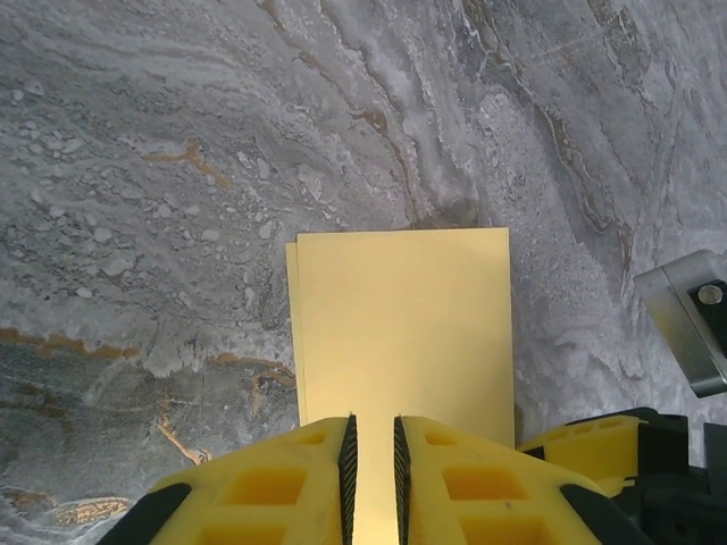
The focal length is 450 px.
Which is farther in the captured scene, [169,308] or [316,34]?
[316,34]

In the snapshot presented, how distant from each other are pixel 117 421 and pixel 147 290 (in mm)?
31

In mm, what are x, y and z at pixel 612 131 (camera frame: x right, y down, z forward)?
(144, -84, 262)

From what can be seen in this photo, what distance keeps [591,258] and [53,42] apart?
0.817ft

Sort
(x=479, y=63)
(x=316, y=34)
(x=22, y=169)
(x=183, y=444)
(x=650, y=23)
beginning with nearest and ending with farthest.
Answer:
(x=22, y=169) → (x=183, y=444) → (x=316, y=34) → (x=479, y=63) → (x=650, y=23)

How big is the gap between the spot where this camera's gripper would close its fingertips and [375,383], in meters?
0.051

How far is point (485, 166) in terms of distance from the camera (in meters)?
0.186

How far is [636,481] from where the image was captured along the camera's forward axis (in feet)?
0.428

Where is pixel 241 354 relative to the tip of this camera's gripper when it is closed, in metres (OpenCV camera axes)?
(-0.036, -0.013, 0.029)

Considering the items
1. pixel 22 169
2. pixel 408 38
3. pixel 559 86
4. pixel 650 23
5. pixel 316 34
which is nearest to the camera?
pixel 22 169

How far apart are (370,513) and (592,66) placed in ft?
0.819

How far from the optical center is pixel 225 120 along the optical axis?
0.384ft

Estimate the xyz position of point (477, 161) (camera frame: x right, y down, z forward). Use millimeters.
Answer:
(45, -46, 183)

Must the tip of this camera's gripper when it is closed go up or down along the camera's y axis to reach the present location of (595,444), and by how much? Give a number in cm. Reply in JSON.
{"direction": "down", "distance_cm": 3.6}

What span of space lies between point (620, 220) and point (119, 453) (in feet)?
0.923

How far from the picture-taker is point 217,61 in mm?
115

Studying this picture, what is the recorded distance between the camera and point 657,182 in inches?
12.11

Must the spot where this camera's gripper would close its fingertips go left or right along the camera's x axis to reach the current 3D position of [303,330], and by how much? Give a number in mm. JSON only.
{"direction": "left", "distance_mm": 21}

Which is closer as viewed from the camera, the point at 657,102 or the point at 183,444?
the point at 183,444

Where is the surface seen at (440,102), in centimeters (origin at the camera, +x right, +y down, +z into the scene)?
(2.7, -6.4, 16.8)

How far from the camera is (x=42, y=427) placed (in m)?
0.094

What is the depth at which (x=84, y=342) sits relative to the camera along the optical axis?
98 mm

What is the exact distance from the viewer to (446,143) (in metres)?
0.171

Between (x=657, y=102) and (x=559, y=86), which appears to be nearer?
(x=559, y=86)

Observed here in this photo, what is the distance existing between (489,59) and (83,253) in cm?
16.7

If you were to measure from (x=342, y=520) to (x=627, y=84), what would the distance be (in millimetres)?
305

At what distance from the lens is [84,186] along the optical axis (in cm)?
9.8
